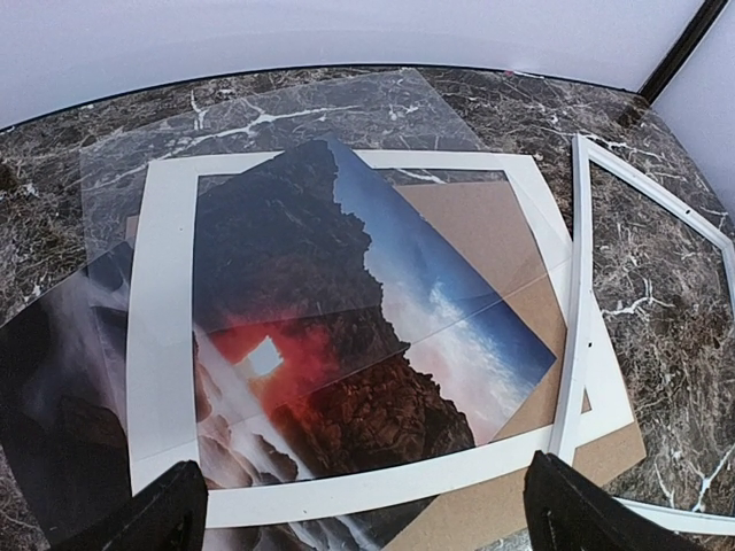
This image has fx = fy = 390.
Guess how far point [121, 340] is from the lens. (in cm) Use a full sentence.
The distance from the camera to point [121, 340] is 24.7 cm.

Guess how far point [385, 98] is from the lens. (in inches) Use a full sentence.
Along the camera's viewing axis, point [385, 98] is 16.3 in out.

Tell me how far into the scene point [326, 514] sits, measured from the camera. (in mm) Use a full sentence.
The camera is separated from point [326, 514] by 219 mm.

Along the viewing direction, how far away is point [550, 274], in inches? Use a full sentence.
Point [550, 274] lies at roughly 13.2 in from the camera.

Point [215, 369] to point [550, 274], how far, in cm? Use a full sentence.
The distance of point [215, 369] from point [550, 274] is about 29.5 cm.

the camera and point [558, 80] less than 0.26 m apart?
no

